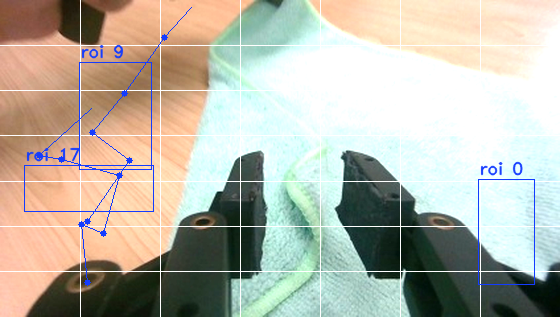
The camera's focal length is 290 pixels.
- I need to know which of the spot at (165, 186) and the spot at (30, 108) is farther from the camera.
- Of the two, the spot at (165, 186) and the spot at (30, 108), the farther is the spot at (30, 108).
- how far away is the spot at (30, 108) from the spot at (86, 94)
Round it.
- Measured point to point, the spot at (86, 94) and the spot at (30, 108) are 5 cm apart.
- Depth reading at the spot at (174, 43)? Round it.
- In this image, the depth of the spot at (174, 43) is roughly 27 cm.
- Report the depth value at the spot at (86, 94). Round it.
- The estimated depth of the spot at (86, 94) from the camera is 24 cm.
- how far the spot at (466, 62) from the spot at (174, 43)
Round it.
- In the real scene, the spot at (466, 62) and the spot at (174, 43) are separated by 25 cm, point to point.
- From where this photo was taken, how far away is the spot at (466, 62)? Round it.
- The camera sees the spot at (466, 62) at a depth of 20 cm.
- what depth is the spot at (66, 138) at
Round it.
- The scene depth at the spot at (66, 138) is 21 cm.
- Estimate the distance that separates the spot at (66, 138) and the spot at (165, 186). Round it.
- In the real scene, the spot at (66, 138) and the spot at (165, 186) are separated by 10 cm, point to point.
